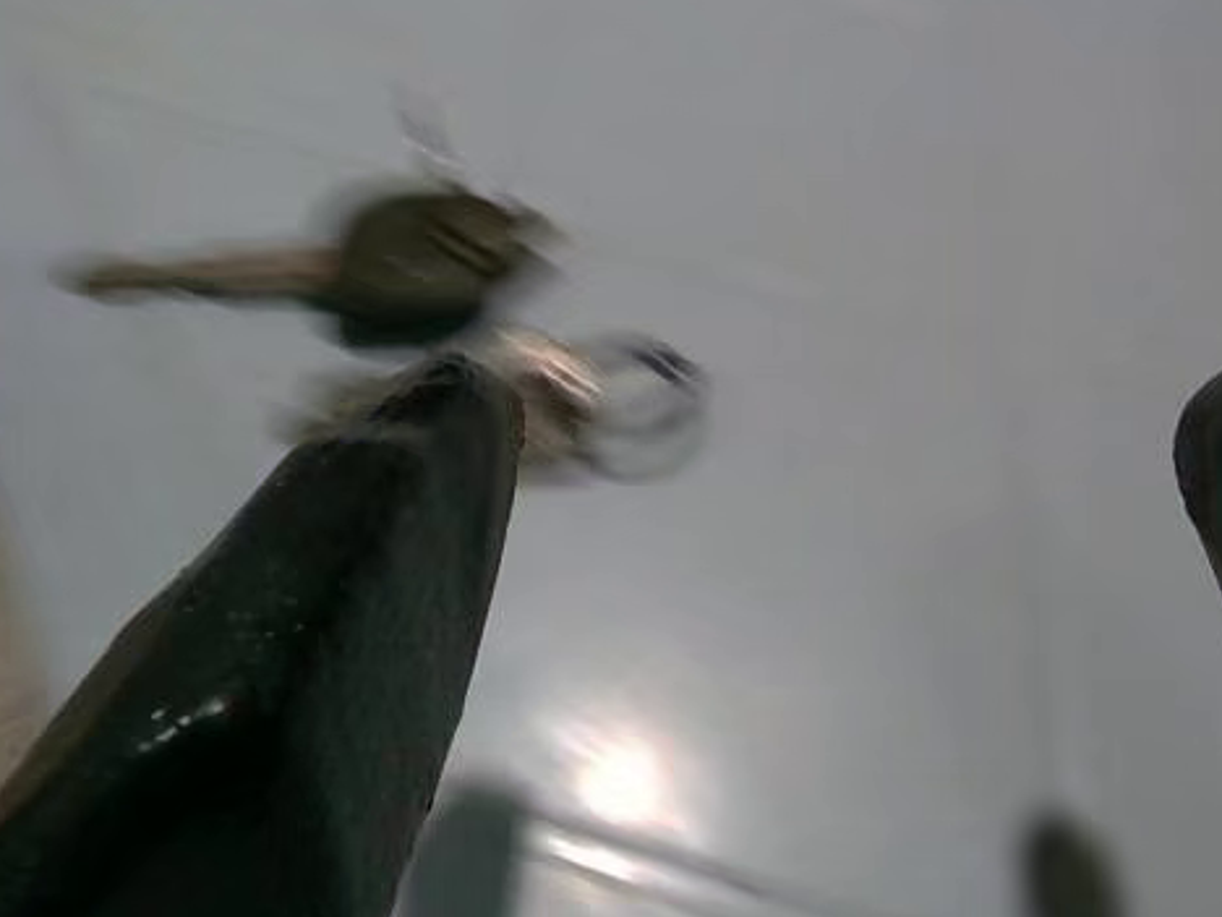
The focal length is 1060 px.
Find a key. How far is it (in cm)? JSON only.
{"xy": [411, 270], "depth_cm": 19.3}
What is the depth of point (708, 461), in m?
0.184
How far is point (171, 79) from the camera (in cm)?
23.3
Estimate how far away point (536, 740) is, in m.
0.151
